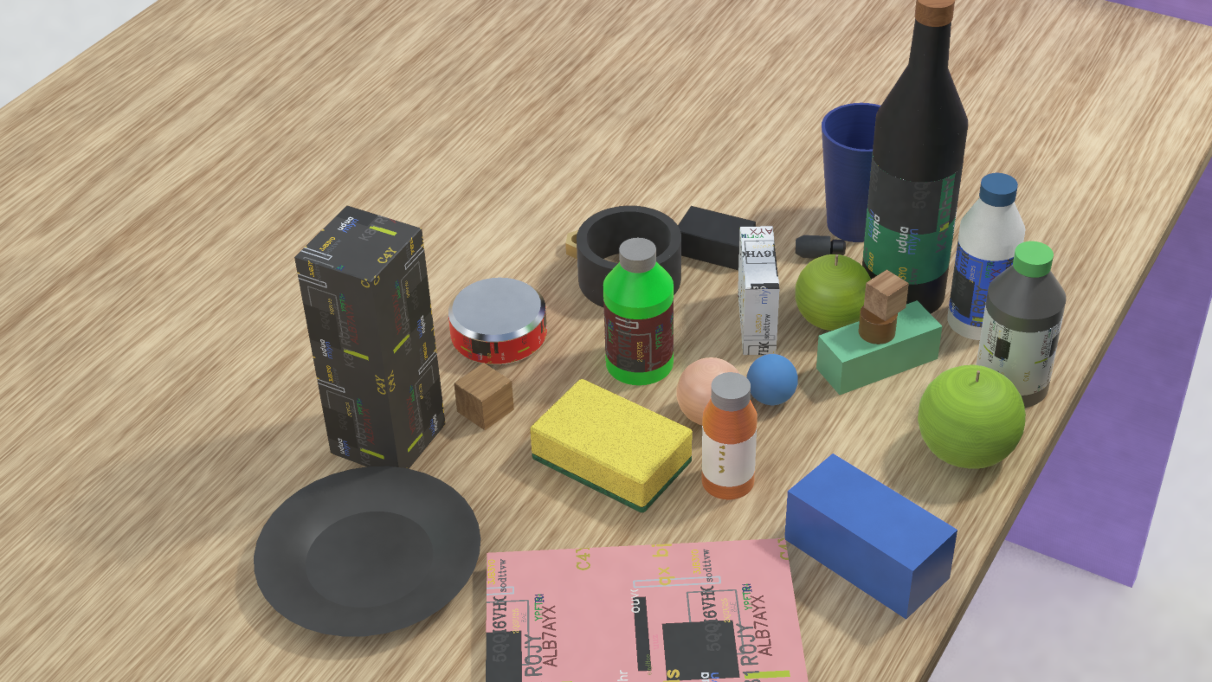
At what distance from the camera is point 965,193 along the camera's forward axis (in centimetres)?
167.2

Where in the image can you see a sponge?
(611, 445)

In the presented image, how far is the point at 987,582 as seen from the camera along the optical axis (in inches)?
96.98

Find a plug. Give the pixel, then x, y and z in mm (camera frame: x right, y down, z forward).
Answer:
[818, 246], at (194, -87, 1589)

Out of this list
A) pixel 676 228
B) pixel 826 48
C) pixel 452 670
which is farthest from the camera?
pixel 826 48

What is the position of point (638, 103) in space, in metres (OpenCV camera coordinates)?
(0.034, -0.246, 1.802)

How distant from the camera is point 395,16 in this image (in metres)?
1.945

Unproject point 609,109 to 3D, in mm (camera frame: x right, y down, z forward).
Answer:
(4, -239, 1795)

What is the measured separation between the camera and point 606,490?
138.2cm

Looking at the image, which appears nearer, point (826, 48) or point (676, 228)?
point (676, 228)

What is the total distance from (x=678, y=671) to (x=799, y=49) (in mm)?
854

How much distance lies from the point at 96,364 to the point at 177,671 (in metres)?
0.361

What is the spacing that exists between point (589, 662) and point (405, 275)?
12.58 inches

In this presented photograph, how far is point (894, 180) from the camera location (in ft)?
4.743

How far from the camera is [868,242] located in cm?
151.4

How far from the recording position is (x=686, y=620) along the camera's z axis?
127.0 centimetres

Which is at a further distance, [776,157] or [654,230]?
[776,157]

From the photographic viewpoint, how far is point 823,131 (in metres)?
1.562

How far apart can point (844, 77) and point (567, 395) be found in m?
0.591
